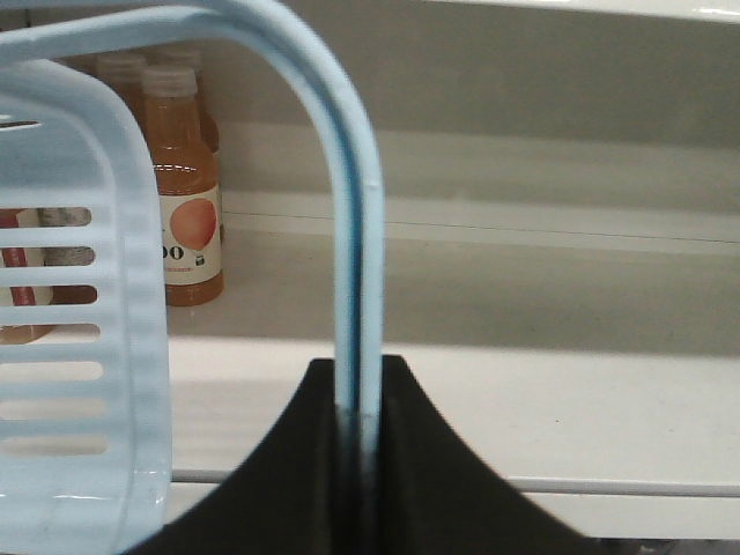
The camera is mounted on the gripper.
(1) Let me know the depth of the spot at pixel (407, 149).
(A) 101 cm (B) 61 cm
Solution: (B)
(2) Is the camera more than 100 cm away from the spot at pixel (428, 124)?
(A) No (B) Yes
Solution: (A)
(3) Please tell me the depth of the spot at pixel (260, 145) as seen from the camera.
(A) 30 cm (B) 43 cm (C) 61 cm (D) 86 cm
Solution: (C)
(4) I'd like the distance from the camera to the spot at pixel (215, 156).
(A) 49 cm (B) 88 cm (C) 15 cm (D) 27 cm
Solution: (A)
